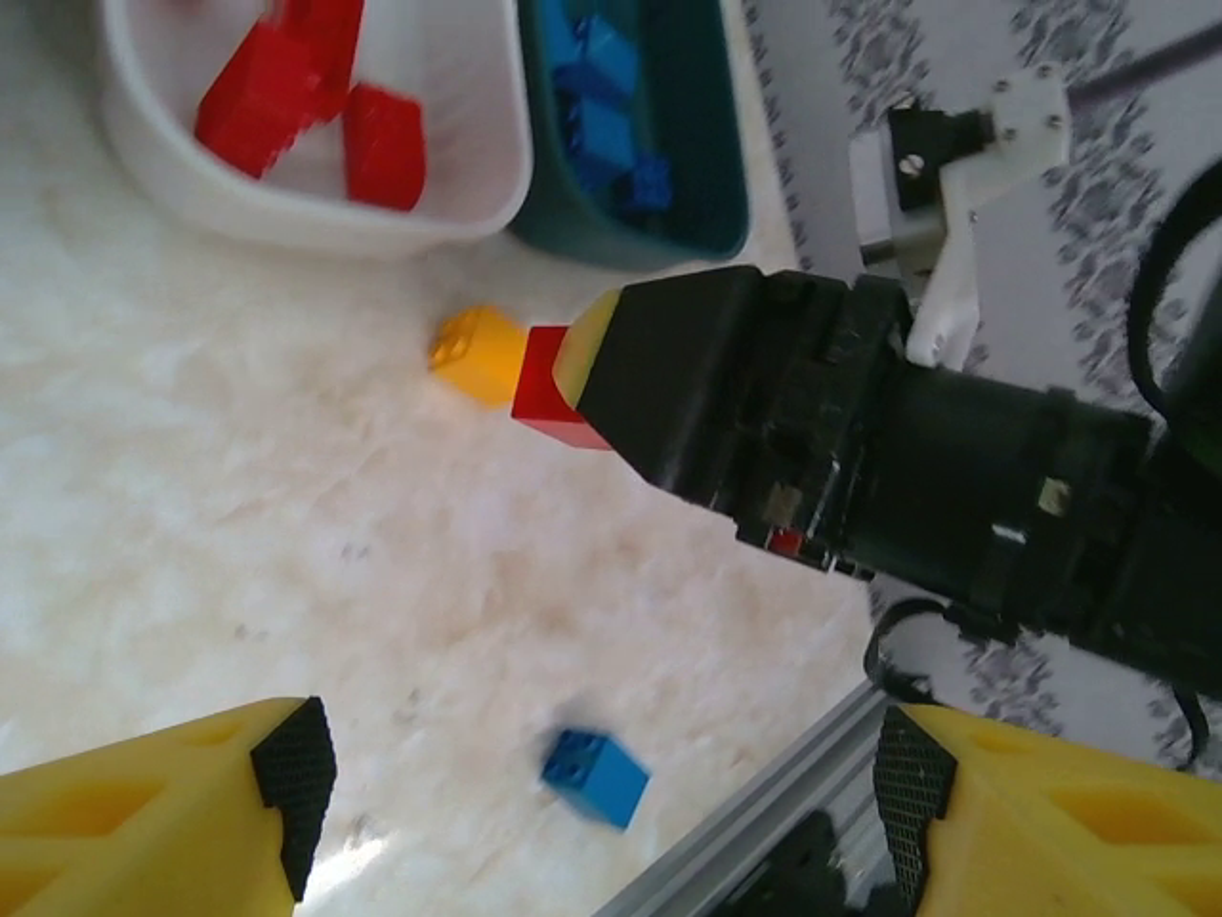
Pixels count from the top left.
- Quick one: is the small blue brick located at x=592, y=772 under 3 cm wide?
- No.
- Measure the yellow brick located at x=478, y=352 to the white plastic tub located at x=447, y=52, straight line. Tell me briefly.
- They're about 15.1 cm apart.
